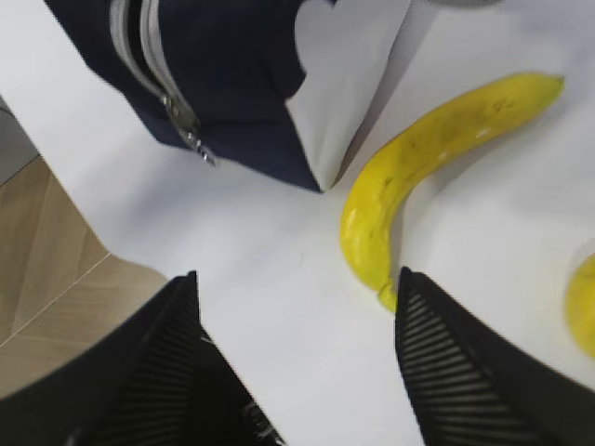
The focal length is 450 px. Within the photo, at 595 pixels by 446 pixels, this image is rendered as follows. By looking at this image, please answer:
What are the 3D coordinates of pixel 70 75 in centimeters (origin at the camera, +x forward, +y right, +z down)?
(42.6, -21.3, -12.1)

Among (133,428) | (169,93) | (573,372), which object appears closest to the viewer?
(133,428)

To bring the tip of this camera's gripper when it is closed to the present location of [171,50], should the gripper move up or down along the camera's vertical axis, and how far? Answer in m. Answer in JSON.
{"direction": "up", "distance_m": 0.090}

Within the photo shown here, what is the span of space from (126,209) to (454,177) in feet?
0.843

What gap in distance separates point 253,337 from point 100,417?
0.265 metres

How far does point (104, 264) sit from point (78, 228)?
5.88 inches

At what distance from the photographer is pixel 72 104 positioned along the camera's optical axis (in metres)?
0.415

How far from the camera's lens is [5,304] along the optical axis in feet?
4.136

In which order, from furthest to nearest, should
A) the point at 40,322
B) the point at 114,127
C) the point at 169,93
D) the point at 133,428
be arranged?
the point at 40,322, the point at 114,127, the point at 169,93, the point at 133,428

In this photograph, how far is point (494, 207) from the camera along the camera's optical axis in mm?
324

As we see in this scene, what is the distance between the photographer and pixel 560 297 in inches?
11.73

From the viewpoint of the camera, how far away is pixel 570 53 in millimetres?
353

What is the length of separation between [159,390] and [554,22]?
0.400 metres

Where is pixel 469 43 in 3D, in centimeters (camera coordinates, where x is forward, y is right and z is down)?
(37.1, 13.6, -13.1)

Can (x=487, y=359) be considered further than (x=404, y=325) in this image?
No

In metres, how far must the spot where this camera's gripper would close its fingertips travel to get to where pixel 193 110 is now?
0.137

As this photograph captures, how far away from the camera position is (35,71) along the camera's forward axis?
1.429 ft

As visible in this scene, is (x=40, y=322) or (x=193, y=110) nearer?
(x=193, y=110)

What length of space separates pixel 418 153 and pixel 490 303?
110 millimetres

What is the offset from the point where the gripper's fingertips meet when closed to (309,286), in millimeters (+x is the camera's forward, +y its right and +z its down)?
(205, 8, 33)

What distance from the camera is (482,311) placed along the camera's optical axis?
0.994 feet

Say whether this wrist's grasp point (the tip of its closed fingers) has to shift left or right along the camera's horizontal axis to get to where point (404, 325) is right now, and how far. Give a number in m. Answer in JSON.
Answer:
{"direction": "right", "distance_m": 0.027}

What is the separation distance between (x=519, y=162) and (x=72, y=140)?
36.4 cm

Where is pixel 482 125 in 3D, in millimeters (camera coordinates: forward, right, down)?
(305, 121, -53)

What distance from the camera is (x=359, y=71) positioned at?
294 mm

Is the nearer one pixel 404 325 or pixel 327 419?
pixel 404 325

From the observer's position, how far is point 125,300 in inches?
45.90
